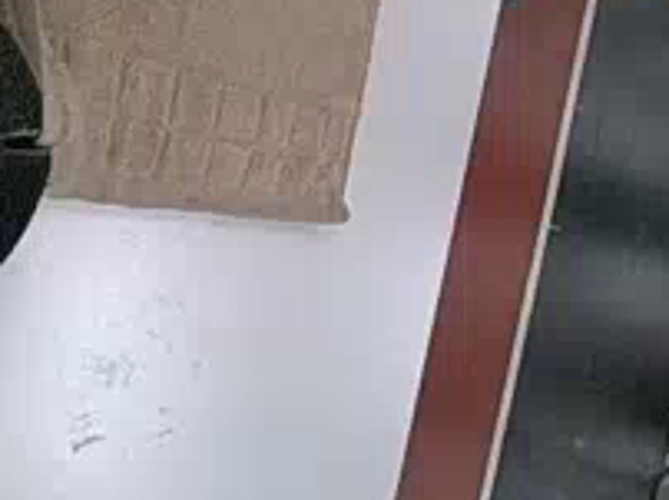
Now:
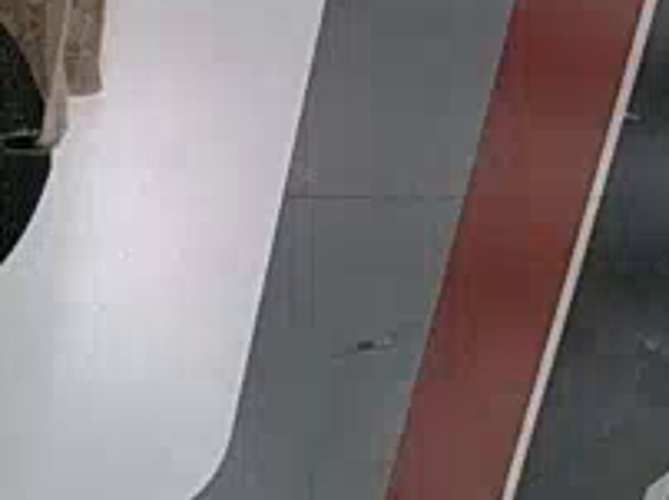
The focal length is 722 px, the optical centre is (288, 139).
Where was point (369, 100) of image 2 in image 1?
hidden
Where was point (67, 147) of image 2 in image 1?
[343, 298]
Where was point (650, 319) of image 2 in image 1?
[578, 419]
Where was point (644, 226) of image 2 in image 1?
[569, 330]
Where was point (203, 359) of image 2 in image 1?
[386, 444]
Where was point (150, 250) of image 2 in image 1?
[370, 365]
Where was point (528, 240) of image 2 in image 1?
[474, 346]
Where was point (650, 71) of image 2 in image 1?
[567, 188]
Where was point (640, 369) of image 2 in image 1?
[572, 469]
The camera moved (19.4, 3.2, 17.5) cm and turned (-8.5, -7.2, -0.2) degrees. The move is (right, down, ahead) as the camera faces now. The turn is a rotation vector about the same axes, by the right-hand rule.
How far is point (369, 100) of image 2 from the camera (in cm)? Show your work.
In image 1: hidden, so can't triangulate
Depth by eye ≈ 167.4 cm
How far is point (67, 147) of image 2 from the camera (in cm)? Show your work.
In image 1: (343, 298)
Lens distortion: small
With the camera's turn undone = (343, 298) rotated by (8.5, 7.2, 0.2) degrees = (433, 190)
Shift in x = 433 − 67 = 366 px
Pixels from centre = 433 − 288 = 145 px
Depth = (focal length × move right − pixels from centre × move ahead) / shift = (722 × 19.4 − 145 × 17.5) / 366 = (14006.8 − 2537.5) / 366 = 11469.3 / 366 = 31.3 cm
